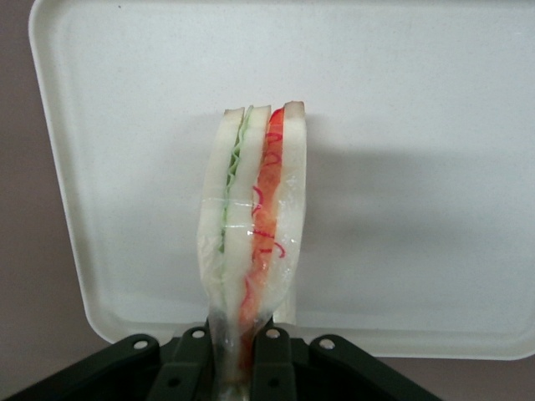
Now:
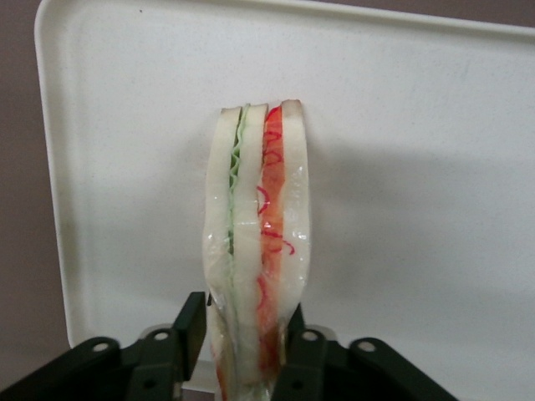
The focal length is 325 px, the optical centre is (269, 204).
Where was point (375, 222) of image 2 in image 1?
[349, 173]
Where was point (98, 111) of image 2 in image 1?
[91, 101]
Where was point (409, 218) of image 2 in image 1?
[378, 166]
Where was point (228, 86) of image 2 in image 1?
[204, 65]
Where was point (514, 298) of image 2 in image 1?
[482, 230]
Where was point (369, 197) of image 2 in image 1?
[341, 151]
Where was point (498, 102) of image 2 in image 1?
[441, 51]
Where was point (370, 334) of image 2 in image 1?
[359, 280]
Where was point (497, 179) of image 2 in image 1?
[451, 121]
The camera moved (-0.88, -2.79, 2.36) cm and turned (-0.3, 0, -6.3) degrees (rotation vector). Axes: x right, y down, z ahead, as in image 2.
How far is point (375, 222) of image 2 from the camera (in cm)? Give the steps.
Same point in image 1: (349, 173)
Lens distortion: small
With the camera's turn undone = (349, 173) rotated by (0.3, 0, 6.3) degrees = (352, 180)
Shift in y = 180 - 222 = -42 px
Pixels from centre = 180 - 204 = -24 px
Depth = (focal length * move down - pixels from centre * move ahead) / shift = (325 * (-2.79) - (-24) * 2.36) / (-42) = (-906.75 - (-56.64)) / (-42) = -850.11 / (-42) = 20.2 cm
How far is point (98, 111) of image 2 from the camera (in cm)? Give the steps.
Same point in image 1: (91, 101)
Lens distortion: small
With the camera's turn undone = (91, 101) rotated by (0.3, 0, 6.3) degrees = (103, 80)
Shift in y = 80 - 111 = -31 px
Pixels from centre = 80 - 204 = -124 px
Depth = (focal length * move down - pixels from centre * move ahead) / shift = (325 * (-2.79) - (-124) * 2.36) / (-31) = (-906.75 - (-292.64)) / (-31) = -614.11 / (-31) = 19.8 cm
